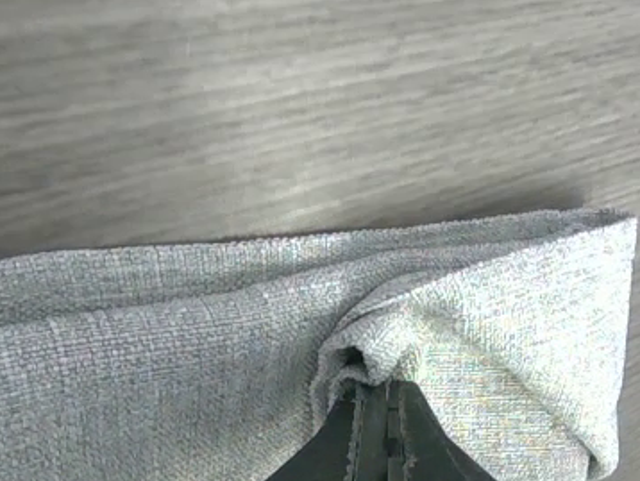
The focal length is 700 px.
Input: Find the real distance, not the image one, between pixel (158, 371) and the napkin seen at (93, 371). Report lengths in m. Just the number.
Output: 0.011
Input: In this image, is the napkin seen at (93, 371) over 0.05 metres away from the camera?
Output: yep
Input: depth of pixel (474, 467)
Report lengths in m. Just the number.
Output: 0.089
